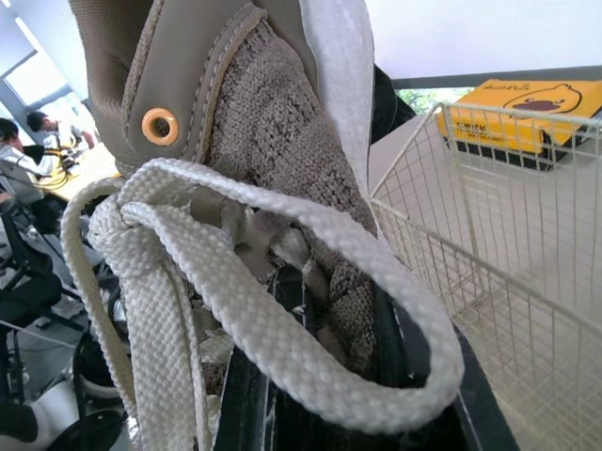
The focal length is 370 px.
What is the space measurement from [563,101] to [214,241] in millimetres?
541

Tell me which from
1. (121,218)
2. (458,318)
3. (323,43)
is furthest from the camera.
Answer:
(458,318)

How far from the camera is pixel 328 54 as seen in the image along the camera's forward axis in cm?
10.3

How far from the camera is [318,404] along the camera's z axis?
0.057 m

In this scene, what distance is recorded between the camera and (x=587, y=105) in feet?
1.433

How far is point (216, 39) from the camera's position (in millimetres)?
84

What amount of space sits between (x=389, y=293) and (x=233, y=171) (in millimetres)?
47

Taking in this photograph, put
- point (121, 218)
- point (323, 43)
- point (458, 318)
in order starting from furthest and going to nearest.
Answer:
point (458, 318) → point (323, 43) → point (121, 218)

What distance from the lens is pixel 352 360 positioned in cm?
7.1

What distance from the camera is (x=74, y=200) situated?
0.088 m

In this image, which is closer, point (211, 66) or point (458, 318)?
point (211, 66)

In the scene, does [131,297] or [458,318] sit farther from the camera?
[458,318]

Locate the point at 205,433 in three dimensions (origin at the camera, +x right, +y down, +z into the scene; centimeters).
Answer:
(-2.1, 4.4, 8.0)

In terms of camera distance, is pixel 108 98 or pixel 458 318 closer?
pixel 108 98

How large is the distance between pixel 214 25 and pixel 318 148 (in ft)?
0.123

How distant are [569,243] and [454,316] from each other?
0.153m

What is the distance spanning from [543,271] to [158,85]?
1.372 ft

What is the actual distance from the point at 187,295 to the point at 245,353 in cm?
2.3

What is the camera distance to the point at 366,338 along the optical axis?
0.070 m

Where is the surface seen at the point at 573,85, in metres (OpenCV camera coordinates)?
(0.350, -0.186, 0.471)

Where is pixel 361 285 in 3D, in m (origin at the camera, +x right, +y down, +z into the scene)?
(0.012, 0.011, 0.073)

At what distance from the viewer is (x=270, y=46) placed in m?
0.086

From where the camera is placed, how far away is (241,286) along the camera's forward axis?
6.3 cm
